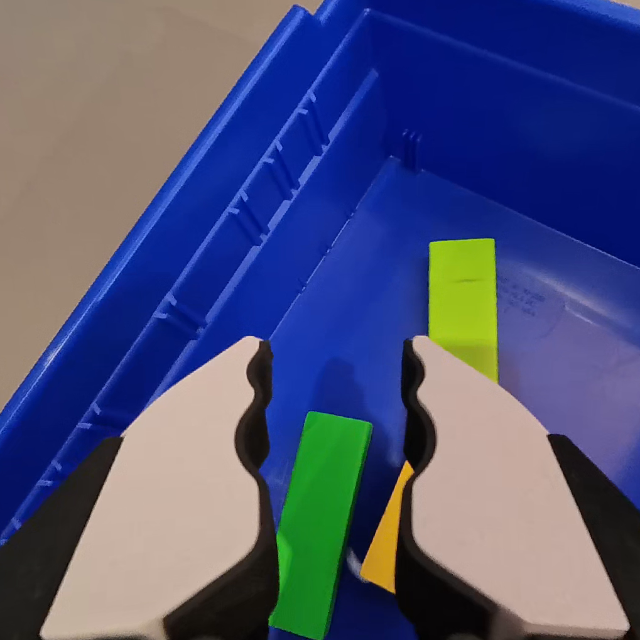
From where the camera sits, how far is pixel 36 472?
170 millimetres

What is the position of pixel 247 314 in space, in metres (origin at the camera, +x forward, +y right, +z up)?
(0.226, -0.032, 0.000)

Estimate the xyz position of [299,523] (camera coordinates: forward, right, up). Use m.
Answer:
(0.204, -0.008, -0.086)

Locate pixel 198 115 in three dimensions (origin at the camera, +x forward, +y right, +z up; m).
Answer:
(0.312, -0.070, 0.115)

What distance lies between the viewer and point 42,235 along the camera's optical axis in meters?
0.307

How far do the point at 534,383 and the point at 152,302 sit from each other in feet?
0.533

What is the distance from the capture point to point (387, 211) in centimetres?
26.2

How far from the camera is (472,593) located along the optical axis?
0.204 feet

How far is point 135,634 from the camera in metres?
0.059

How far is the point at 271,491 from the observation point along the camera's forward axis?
0.229 meters

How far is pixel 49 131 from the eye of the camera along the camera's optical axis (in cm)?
33.2

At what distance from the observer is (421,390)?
0.104m

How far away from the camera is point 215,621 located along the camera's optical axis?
0.065 meters

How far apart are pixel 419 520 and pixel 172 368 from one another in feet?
0.489
